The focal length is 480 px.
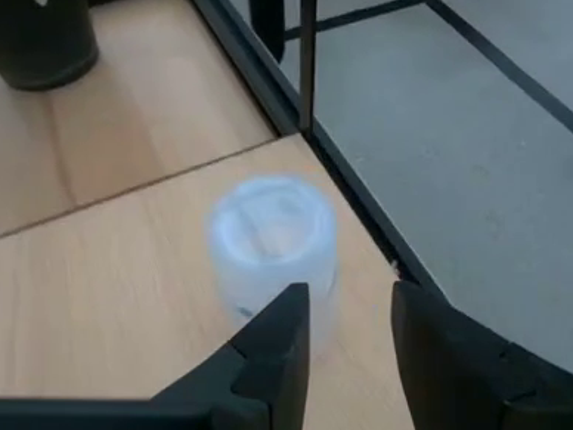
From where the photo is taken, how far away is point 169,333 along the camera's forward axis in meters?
0.160

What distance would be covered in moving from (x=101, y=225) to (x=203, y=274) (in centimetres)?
4.8

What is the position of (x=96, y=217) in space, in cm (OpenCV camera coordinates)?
(-7.5, 0.1, 19.1)

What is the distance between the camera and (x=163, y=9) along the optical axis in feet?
1.181

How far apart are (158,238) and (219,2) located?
0.215 meters

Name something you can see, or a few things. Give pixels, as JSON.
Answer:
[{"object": "pale blue bottle", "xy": [272, 253]}]

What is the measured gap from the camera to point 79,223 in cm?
19.0

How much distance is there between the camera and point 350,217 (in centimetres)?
18.4

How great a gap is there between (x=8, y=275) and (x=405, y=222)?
44.40 inches

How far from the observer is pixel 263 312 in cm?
8.7

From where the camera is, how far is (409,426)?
139 millimetres

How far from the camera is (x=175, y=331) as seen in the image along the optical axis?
16.1 cm

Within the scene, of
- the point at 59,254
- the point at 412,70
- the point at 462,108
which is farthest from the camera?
the point at 412,70

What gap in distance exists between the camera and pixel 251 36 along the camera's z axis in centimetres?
30.0

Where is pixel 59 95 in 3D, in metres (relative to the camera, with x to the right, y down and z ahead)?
(-0.144, -0.076, 0.308)

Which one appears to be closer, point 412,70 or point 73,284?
point 73,284

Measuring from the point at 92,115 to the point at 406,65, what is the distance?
1.493 m

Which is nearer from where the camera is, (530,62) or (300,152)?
(300,152)
